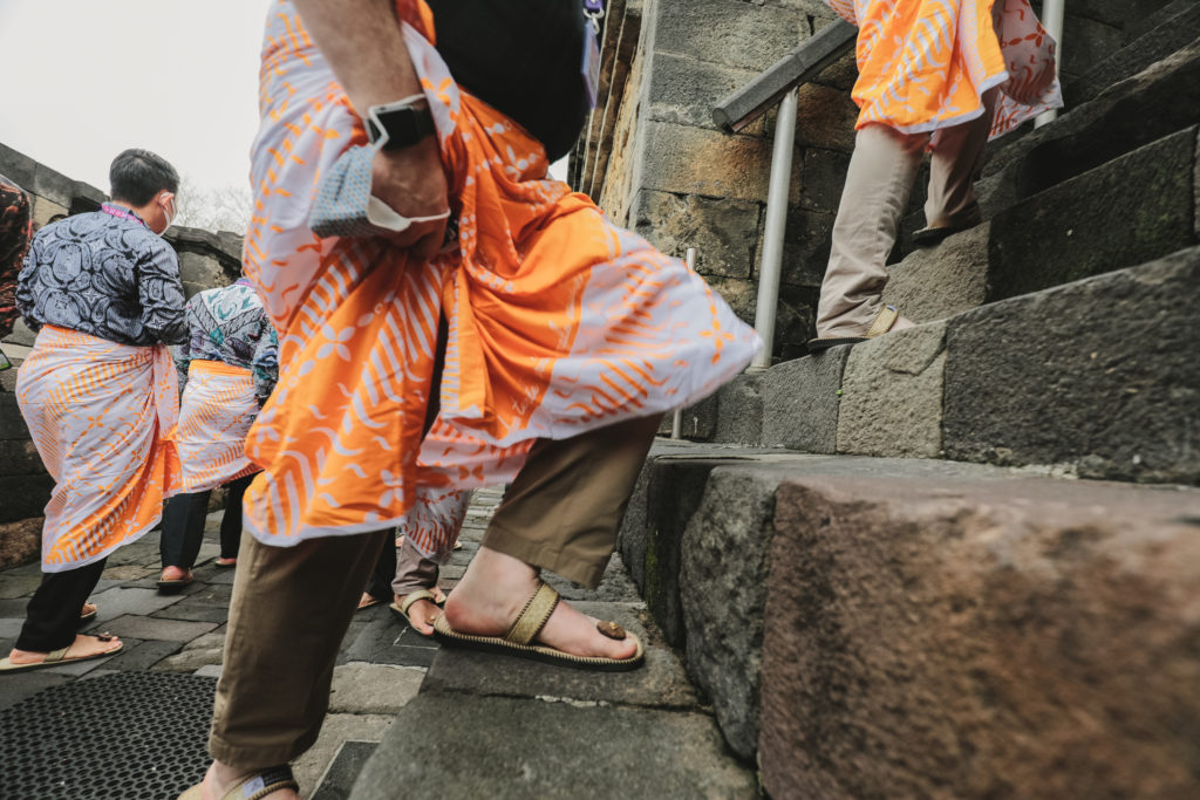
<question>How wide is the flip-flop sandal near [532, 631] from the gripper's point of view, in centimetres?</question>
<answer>10.0</answer>
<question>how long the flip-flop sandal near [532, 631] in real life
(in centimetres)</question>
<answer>27.4</answer>
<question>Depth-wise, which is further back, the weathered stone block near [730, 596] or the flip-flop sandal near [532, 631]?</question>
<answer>flip-flop sandal</answer>
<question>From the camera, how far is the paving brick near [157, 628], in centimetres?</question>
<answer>175.6</answer>
